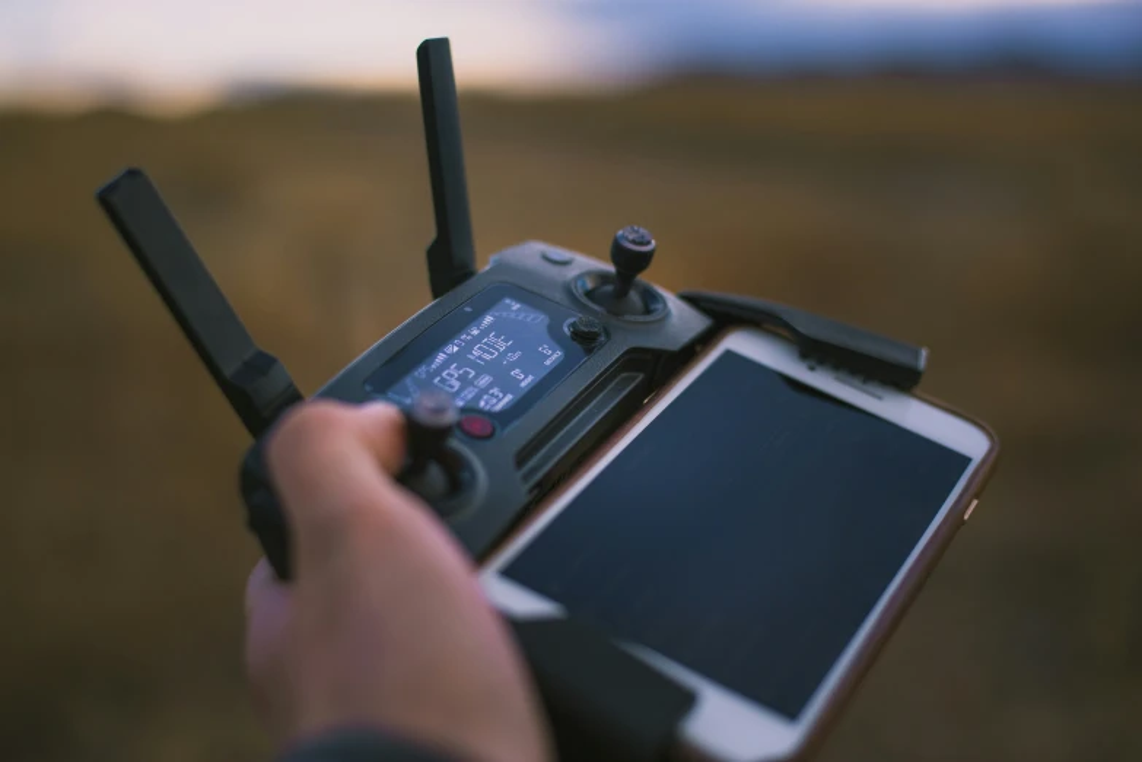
**Find the distance between the black antenna at <197, 301> and the camera.**
40.3 cm

**What's the depth to the control stick at <432, 445>?**
37.9 cm

**What distance is the remote controller at <452, 355> from the camera at?**
43.9 cm

**What is the Euclidean distance between the remote controller at <452, 355> and the black antenna at <197, 301>?**
7.3 cm

